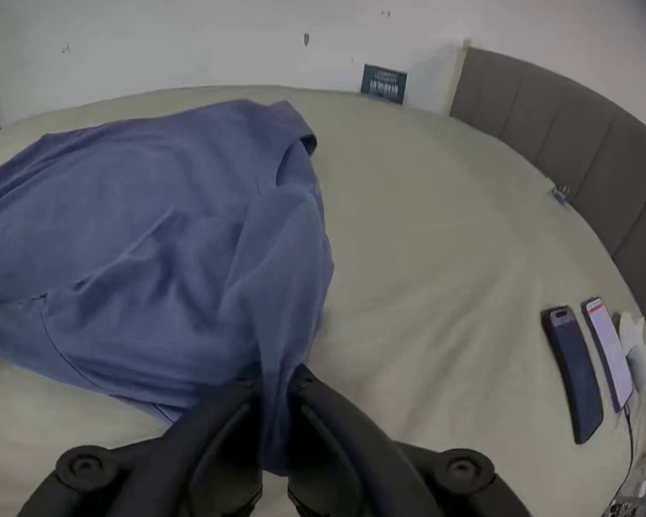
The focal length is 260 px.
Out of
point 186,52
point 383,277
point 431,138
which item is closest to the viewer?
point 383,277

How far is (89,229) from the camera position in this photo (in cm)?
16.6

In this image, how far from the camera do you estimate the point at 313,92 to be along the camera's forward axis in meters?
0.696

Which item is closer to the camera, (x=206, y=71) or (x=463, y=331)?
(x=463, y=331)

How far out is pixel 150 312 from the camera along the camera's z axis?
0.133 metres

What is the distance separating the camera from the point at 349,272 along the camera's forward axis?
0.661ft

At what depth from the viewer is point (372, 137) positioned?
0.423 m

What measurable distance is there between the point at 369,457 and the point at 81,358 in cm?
16.5

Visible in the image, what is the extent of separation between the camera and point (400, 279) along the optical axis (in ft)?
0.676

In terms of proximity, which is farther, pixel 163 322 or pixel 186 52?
pixel 186 52

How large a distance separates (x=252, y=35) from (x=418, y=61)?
0.620 meters

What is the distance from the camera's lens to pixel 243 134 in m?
0.271

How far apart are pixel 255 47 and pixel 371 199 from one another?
808 mm

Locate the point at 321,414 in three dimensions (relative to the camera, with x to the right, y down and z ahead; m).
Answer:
(0.001, 0.046, 0.068)

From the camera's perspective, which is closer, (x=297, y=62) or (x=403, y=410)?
(x=403, y=410)

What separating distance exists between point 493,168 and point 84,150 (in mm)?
714

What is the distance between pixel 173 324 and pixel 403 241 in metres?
0.203

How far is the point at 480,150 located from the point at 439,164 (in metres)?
0.219

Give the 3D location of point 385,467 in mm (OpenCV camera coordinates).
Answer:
(17, 49, 47)

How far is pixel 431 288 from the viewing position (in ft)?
0.676

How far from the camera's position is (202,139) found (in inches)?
10.41

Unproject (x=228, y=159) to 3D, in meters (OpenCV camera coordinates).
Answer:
(-0.097, -0.105, 0.246)

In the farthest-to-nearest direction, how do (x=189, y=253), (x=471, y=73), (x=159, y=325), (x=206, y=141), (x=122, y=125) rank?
(x=471, y=73) → (x=122, y=125) → (x=206, y=141) → (x=189, y=253) → (x=159, y=325)
